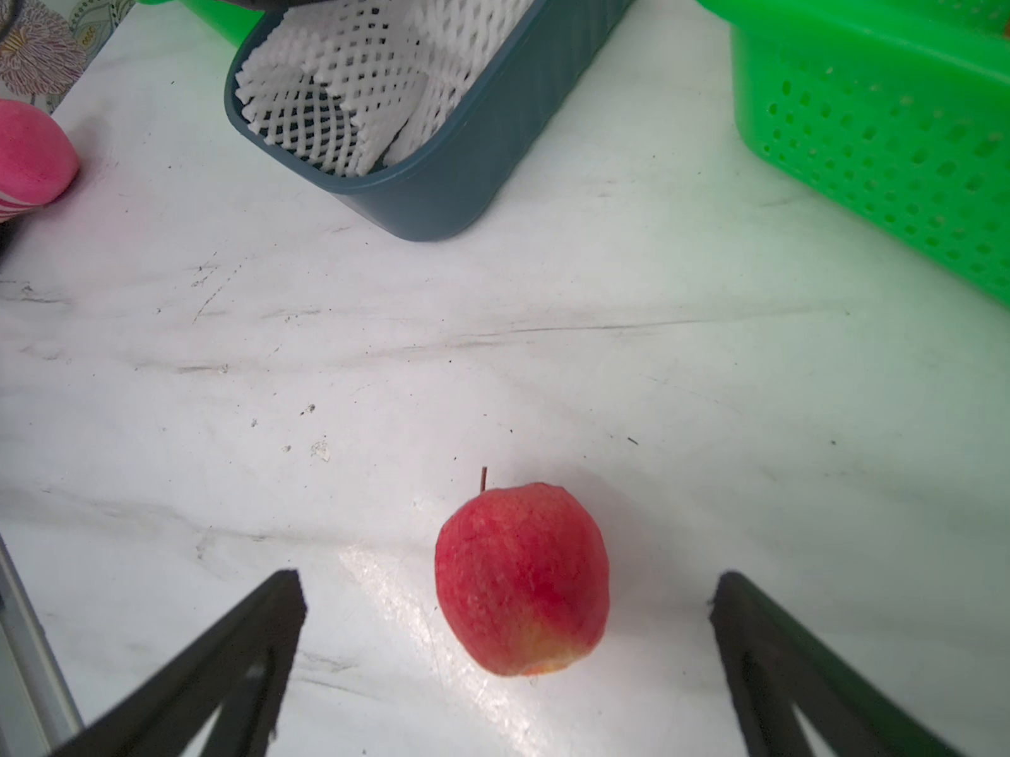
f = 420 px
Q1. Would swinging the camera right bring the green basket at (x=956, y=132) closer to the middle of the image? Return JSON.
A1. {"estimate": "yes"}

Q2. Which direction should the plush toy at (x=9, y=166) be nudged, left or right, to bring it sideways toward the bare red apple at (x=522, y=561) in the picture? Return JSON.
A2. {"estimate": "right"}

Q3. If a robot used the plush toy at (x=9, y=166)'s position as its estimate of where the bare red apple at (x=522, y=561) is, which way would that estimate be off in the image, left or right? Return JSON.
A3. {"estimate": "left"}

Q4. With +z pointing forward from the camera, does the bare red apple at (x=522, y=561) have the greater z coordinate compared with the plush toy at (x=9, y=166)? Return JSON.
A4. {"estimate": "no"}

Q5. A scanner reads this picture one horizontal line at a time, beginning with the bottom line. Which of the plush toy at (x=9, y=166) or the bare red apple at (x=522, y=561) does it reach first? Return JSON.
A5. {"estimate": "the bare red apple"}

